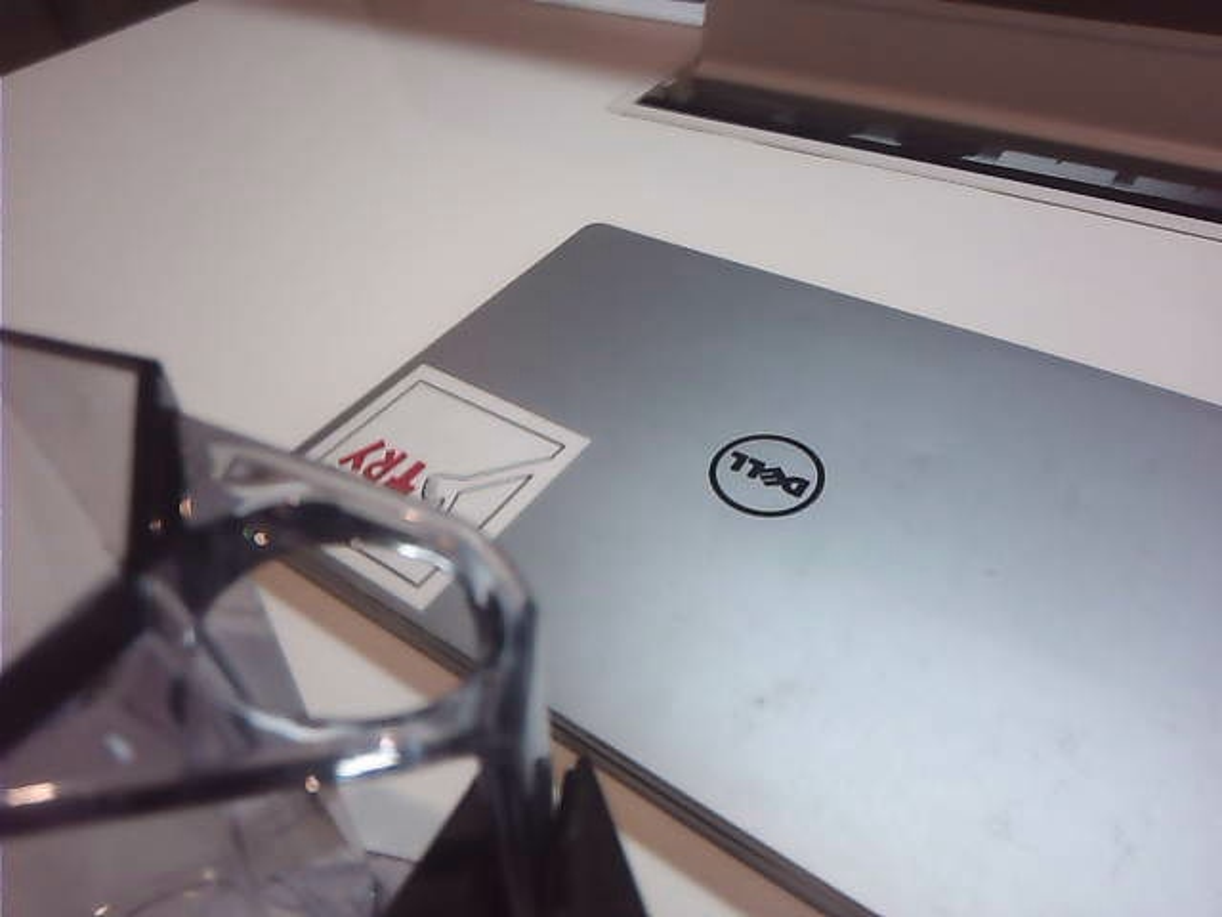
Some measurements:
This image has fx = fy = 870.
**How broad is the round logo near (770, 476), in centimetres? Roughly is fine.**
4 centimeters

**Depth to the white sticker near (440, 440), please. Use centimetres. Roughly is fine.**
33 centimeters

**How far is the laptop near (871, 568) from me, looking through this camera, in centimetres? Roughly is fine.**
27 centimeters

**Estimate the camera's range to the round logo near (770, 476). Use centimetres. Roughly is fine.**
30 centimeters

